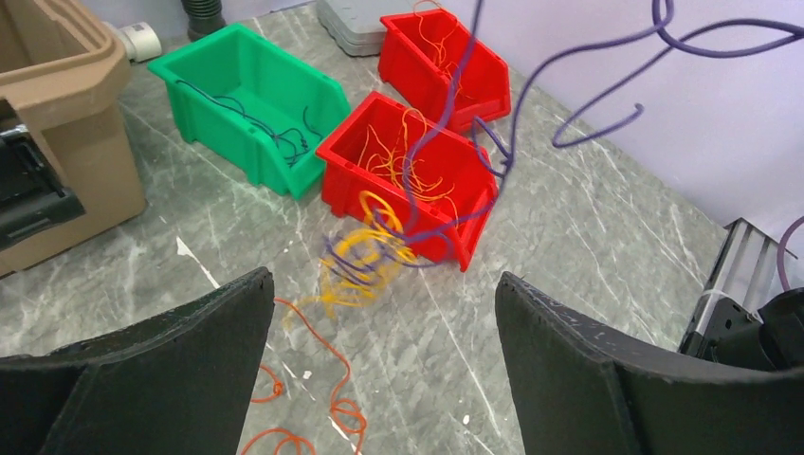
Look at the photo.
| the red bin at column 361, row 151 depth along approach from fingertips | 28.2 cm |
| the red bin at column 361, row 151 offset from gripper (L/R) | left by 4.1 cm |
